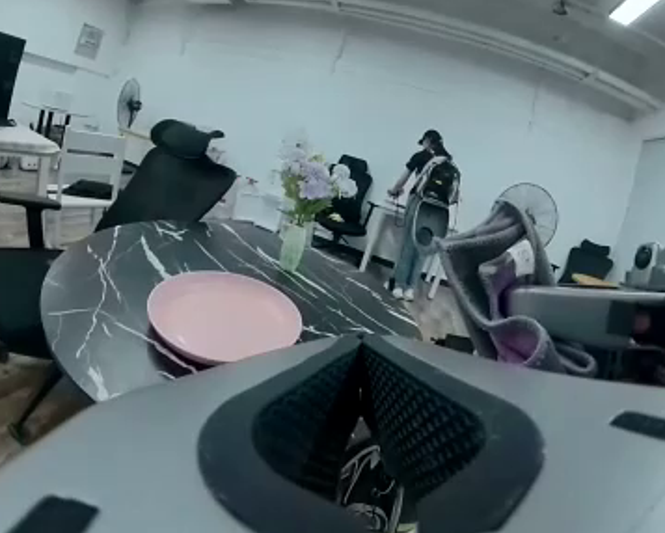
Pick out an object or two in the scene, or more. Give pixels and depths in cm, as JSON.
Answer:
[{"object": "cloth", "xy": [496, 273], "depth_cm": 15.4}, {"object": "plate", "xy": [224, 317], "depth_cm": 49.3}]

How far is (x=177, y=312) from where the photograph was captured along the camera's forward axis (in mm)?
454

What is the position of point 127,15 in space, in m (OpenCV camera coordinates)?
(-3.933, -4.234, 3.193)

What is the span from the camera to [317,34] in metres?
2.771

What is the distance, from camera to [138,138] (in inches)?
108.47

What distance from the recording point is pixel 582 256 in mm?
2463

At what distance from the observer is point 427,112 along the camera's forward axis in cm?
270.3

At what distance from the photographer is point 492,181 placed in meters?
2.698

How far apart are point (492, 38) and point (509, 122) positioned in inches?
37.66

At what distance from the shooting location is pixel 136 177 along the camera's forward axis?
41.05 inches

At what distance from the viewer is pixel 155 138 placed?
988 mm

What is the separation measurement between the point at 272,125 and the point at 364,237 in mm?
1819

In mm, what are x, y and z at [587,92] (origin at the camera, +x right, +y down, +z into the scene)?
(3022, -1866, 2105)

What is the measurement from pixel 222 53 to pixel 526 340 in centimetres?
456.7

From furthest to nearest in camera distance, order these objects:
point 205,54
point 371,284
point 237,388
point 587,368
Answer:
point 205,54 → point 371,284 → point 587,368 → point 237,388

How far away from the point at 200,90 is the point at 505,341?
452.4 cm

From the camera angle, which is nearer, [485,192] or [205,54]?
[485,192]

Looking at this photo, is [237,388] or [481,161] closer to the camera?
[237,388]
